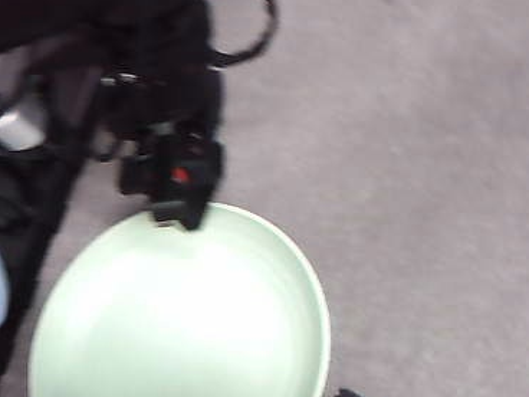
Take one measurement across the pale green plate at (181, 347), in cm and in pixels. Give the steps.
Physical span ≈ 20.1 cm
Opposite edges: (29, 383), (328, 343)
Apparent span = √((328 - 29)² + (383 - 343)²) = 302 px
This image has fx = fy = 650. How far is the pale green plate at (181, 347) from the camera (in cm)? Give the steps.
Distance from the camera = focal length × physical span / apparent span = 650 × 20.1 / 302 = 43.3 cm
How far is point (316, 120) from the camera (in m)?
0.443
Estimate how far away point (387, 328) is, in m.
0.380
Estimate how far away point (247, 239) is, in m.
0.416
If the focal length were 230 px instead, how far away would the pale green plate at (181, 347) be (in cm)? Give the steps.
Distance from the camera = focal length × physical span / apparent span = 230 × 20.1 / 302 = 15.3 cm
